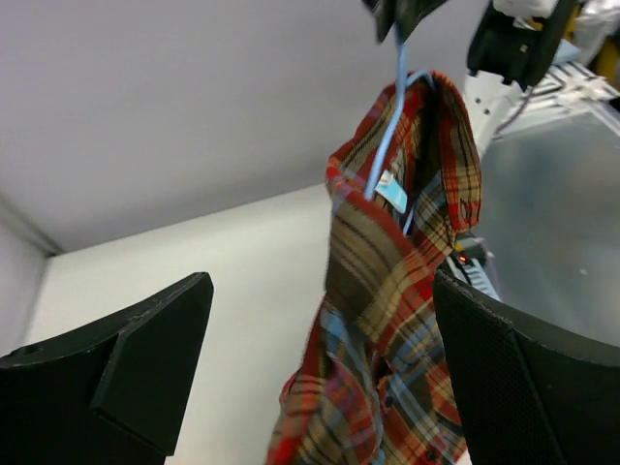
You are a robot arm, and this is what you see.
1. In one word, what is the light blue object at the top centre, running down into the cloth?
Hanger
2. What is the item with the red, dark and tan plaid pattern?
A plaid shirt
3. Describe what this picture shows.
A plaid garment hangs from a light blue hanger above a white surface, with dark gripper fingers at the lower edges and blurry equipment in the background.
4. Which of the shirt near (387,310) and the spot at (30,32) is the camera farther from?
spot at (30,32)
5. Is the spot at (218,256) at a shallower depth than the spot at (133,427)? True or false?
false
